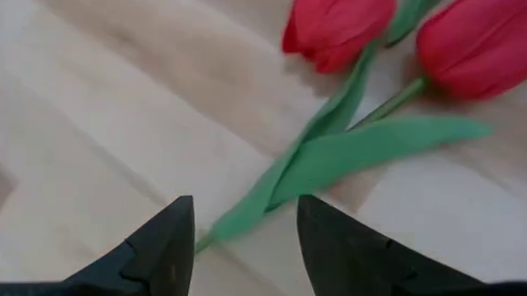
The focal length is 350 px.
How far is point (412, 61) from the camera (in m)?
0.14
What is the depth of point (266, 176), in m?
0.14
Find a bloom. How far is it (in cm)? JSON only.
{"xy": [343, 2], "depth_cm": 12.1}
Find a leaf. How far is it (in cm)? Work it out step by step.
Location: (336, 155)
Edges: (365, 126), (378, 164)
Apparent size = √((378 - 365)² + (164 - 126)²) = 40 px
Actual size ≈ 1.5 cm
Distance = focal length · actual size / apparent size = 350 · 1.5 / 40 = 13.1 cm
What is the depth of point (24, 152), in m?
0.19
